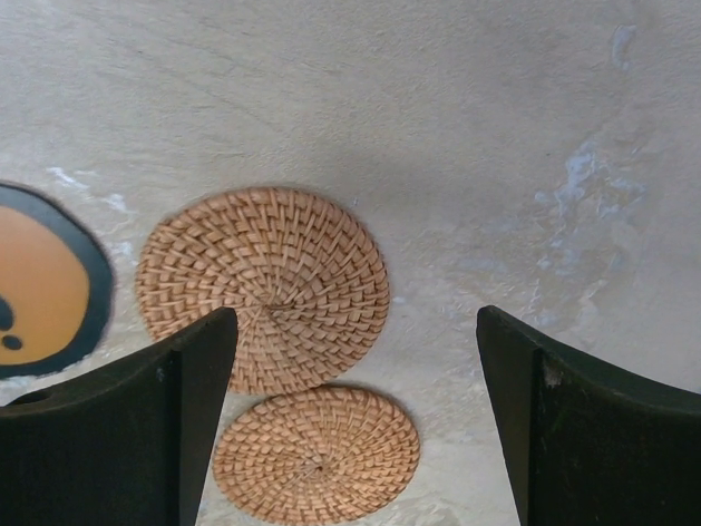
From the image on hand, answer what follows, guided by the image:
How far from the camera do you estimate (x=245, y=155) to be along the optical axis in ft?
0.502

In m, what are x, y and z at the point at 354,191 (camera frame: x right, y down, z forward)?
(0.002, -0.027, 0.164)

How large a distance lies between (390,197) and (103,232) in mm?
106

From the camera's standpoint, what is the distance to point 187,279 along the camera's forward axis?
168mm

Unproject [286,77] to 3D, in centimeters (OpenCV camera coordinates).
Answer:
(-2.1, -6.0, 14.3)

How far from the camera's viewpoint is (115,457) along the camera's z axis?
3.01 inches

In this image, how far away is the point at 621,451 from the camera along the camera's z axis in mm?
66

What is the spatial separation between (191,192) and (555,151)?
0.136 metres

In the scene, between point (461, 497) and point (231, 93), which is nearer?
point (231, 93)

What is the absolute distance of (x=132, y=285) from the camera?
171 mm

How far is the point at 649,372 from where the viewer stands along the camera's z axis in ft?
0.758

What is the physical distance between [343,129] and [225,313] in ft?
0.242

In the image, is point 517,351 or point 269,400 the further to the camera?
point 269,400

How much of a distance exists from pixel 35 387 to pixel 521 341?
0.654 feet

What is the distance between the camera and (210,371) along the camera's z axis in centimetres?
12.3

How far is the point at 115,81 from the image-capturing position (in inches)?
5.42

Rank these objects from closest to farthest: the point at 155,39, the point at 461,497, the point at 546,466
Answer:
the point at 546,466, the point at 155,39, the point at 461,497

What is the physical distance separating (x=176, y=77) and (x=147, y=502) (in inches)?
4.70

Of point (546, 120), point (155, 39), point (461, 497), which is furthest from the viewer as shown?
point (461, 497)

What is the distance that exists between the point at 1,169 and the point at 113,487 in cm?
12.4

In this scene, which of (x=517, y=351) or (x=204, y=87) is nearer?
(x=517, y=351)

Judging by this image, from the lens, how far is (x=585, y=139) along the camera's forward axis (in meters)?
0.164

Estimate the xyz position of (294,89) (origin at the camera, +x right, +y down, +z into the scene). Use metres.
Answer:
(-0.018, -0.057, 0.145)
